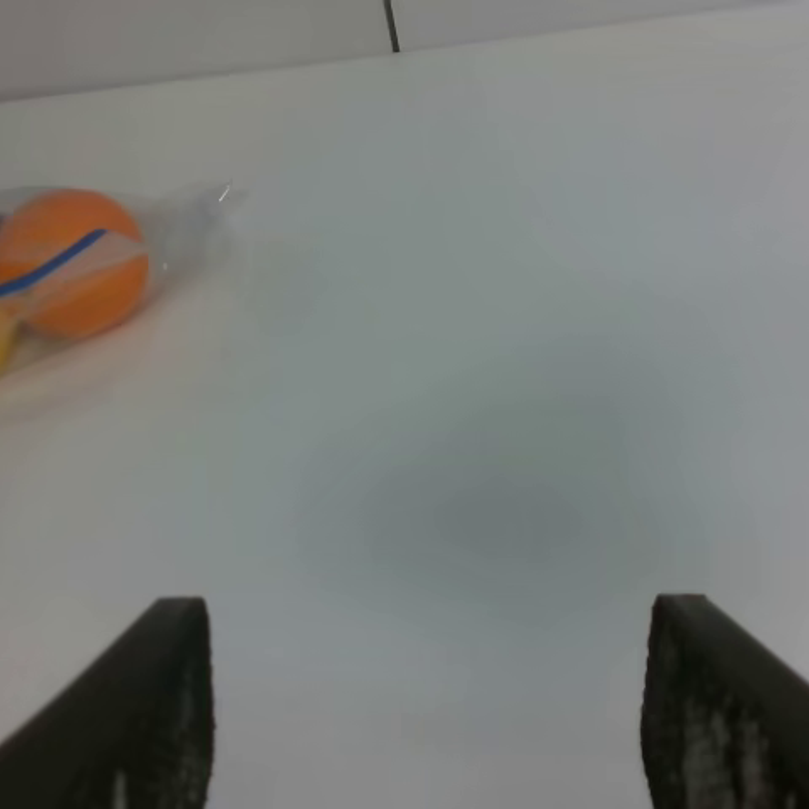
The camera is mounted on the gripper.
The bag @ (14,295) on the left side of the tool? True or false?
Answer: true
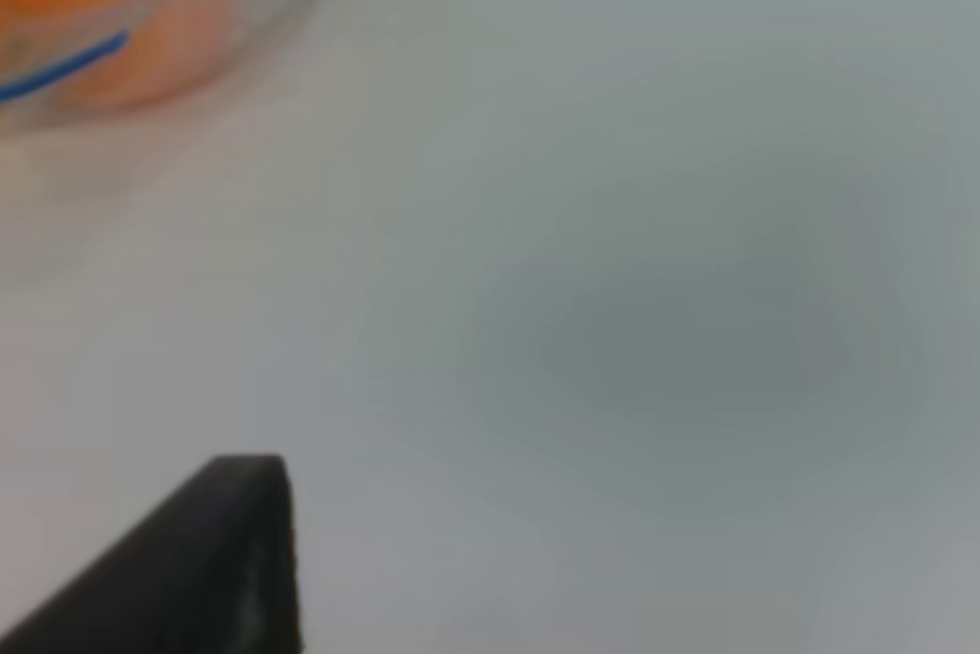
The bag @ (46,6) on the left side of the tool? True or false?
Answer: true
